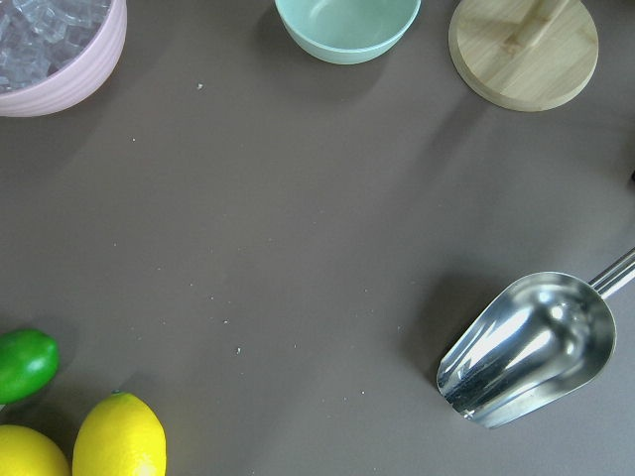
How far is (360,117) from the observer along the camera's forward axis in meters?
0.448

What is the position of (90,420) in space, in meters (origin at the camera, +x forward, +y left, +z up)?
(0.341, 0.170, -0.137)

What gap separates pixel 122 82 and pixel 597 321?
18.88 inches

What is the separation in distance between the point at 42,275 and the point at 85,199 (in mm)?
77

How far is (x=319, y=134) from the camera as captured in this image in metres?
0.443

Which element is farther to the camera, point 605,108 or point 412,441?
point 605,108

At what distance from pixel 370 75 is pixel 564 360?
0.314 m

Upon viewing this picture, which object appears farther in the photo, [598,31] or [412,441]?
[598,31]

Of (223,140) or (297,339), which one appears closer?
(297,339)

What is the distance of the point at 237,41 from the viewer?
18.15 inches

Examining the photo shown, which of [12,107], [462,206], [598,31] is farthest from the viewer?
[598,31]

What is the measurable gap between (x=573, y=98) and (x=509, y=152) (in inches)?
3.59

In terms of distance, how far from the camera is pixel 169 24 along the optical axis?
463 millimetres

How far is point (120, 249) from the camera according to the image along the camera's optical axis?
41.5cm

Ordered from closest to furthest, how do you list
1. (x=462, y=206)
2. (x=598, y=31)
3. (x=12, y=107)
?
(x=12, y=107) < (x=462, y=206) < (x=598, y=31)

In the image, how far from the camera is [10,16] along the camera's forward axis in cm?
40.3

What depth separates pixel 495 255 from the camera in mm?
424

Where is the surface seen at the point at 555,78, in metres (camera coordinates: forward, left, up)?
(0.449, -0.232, 0.155)

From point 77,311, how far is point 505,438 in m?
0.387

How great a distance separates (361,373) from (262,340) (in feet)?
0.299

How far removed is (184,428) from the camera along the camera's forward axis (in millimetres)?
387

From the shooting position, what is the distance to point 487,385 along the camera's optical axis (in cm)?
38.6

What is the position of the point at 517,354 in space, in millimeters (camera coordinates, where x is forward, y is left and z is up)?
(388, -168, -100)
